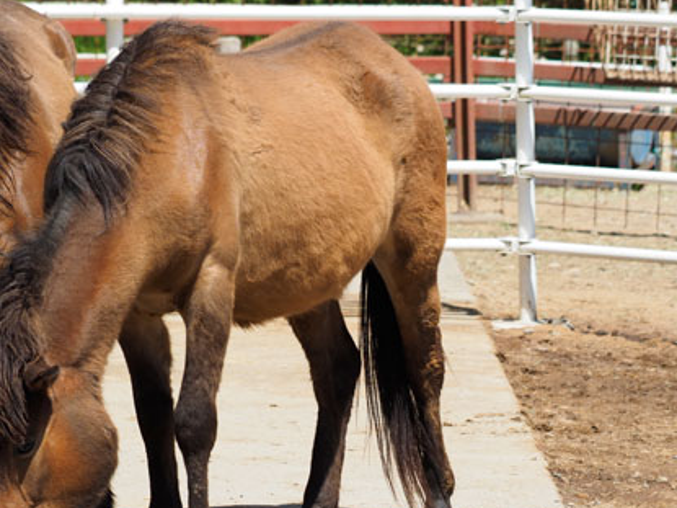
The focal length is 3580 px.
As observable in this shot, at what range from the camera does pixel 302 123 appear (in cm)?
1062

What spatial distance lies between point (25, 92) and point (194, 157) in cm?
103

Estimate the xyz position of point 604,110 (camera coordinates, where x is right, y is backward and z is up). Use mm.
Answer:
(1666, -22475, 900)

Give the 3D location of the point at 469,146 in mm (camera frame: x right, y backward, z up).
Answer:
(801, -21983, 661)

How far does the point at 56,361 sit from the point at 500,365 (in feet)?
23.0

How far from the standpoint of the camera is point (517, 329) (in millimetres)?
17159

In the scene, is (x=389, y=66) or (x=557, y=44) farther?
(x=557, y=44)

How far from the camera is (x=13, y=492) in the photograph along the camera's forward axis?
28.1 feet

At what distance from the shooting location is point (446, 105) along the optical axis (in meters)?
24.4

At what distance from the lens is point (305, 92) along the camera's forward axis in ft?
35.8

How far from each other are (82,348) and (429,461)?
8.00ft

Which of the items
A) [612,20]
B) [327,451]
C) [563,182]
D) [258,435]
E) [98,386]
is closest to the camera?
[98,386]

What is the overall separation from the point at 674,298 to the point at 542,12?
242 cm

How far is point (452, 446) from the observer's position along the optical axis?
43.1 feet

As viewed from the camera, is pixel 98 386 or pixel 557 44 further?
pixel 557 44

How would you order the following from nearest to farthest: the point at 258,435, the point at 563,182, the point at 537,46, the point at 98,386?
the point at 98,386
the point at 258,435
the point at 563,182
the point at 537,46

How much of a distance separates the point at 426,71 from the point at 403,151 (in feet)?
39.8

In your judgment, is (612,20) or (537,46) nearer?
(612,20)

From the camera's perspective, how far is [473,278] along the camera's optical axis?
2006cm

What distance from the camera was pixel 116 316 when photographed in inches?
361

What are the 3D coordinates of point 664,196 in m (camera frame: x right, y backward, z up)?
(2.26, -24.84, 0.40)

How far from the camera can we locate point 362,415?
47.8 feet

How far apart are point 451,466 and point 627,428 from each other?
6.60 ft
